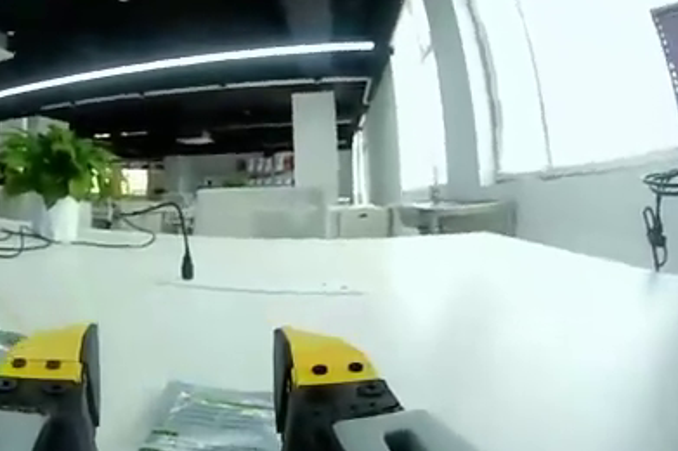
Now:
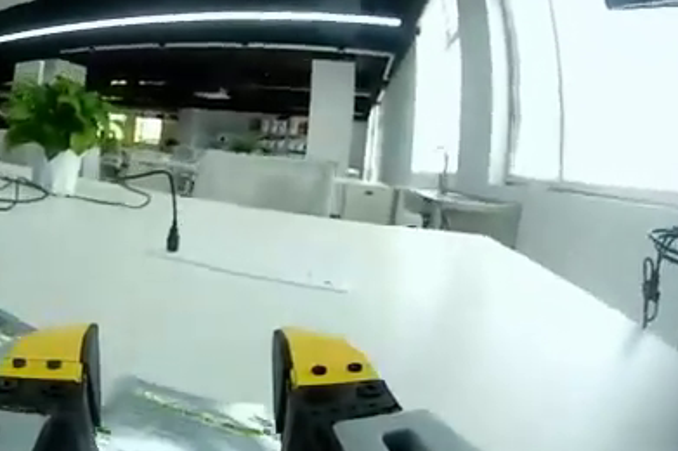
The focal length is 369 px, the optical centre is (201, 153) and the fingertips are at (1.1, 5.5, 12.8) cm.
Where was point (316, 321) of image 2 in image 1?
[320, 327]
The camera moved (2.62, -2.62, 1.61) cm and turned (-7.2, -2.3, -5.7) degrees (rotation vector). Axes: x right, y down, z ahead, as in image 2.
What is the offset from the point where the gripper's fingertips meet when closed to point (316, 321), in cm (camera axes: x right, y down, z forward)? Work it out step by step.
In image 1: (320, 327)
Lens distortion: too large to triangulate
Depth ≈ 32.5 cm
Right of the camera ≈ 11.3 cm
Down from the camera ≈ 16.6 cm
Offset = (right, down, depth) - fingertips = (11.3, 16.6, 32.5) - (1.1, 5.5, 12.8) = (10.2, 11.1, 19.7) cm
Between the fingers? no
